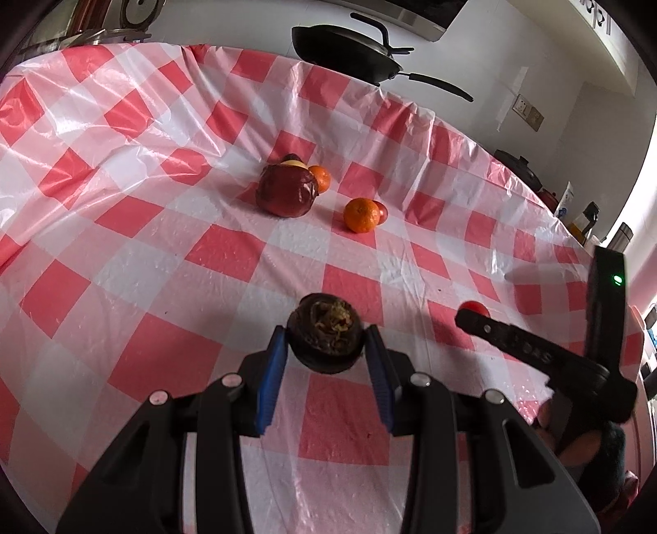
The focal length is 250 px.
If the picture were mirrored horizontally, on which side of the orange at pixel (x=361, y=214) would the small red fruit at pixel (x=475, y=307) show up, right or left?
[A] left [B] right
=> [A] left
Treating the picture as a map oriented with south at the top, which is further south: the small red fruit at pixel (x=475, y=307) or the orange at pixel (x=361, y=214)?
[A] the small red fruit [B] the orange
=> [B] the orange
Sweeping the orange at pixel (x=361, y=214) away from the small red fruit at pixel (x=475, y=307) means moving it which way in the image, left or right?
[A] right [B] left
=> [B] left
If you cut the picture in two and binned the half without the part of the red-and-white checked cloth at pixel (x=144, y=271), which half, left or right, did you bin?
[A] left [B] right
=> [B] right
